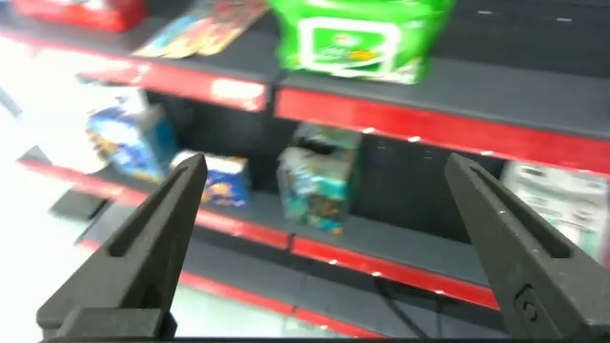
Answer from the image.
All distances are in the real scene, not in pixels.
The direct distance between the spot at (x=254, y=324) and the spot at (x=288, y=83) works out to 36 inches.
The direct distance between the spot at (x=21, y=87) and the spot at (x=386, y=226) works out to 34 inches.
The direct distance between the spot at (x=297, y=35) and the spot at (x=332, y=293) works out to 31 inches.
The spot at (x=332, y=293) is at a depth of 38 inches.
